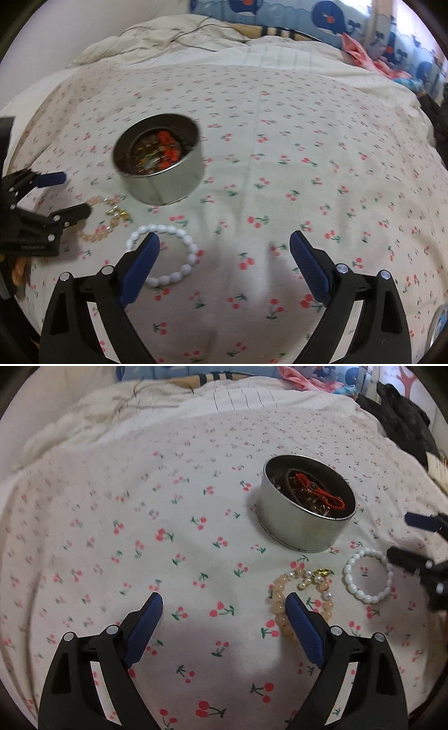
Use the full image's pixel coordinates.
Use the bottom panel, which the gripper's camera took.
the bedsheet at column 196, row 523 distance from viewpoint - 16.1 cm
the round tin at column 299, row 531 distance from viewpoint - 13.0 cm
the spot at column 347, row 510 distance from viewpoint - 12.7 cm
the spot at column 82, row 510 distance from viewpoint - 17.4 cm
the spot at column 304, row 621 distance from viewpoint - 8.2 cm
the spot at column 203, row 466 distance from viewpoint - 21.2 cm
